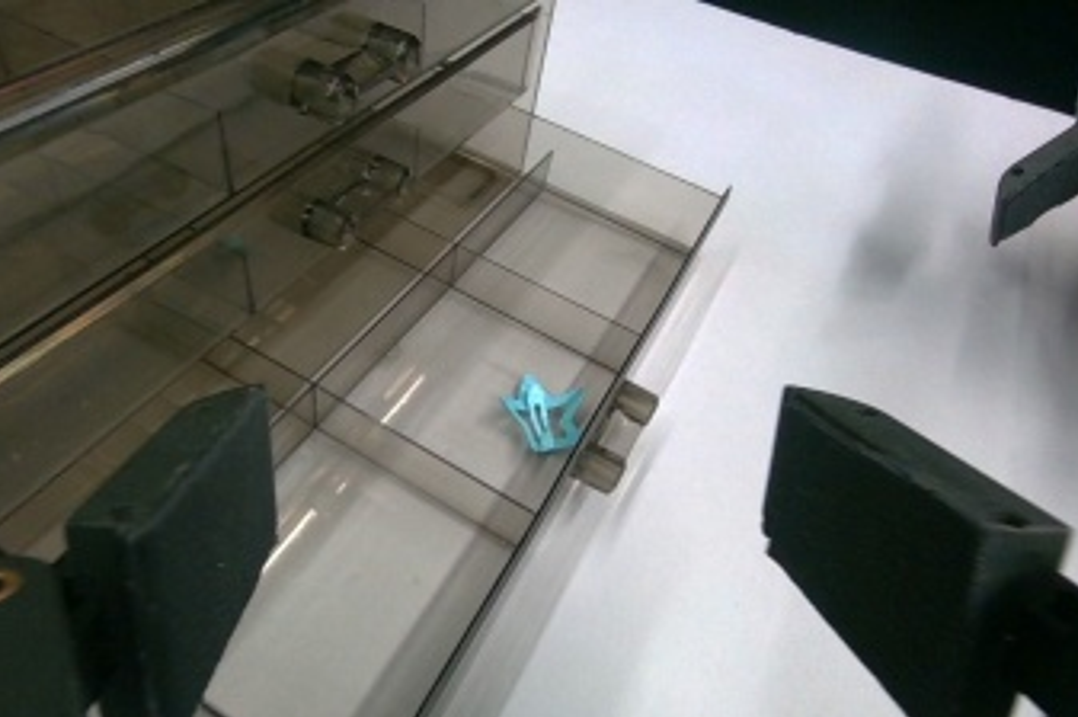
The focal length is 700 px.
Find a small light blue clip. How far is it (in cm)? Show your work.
Pixel: (545, 414)
Edges: (510, 414), (577, 414)
Apparent size = 577 - 510 = 67 px
True size ~ 2.0 cm
Distance from the camera = focal length * true size / apparent size = 700 * 2.0 / 67 = 20.9 cm
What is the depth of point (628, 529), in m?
0.18
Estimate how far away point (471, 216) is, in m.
0.26
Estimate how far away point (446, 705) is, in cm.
15.0
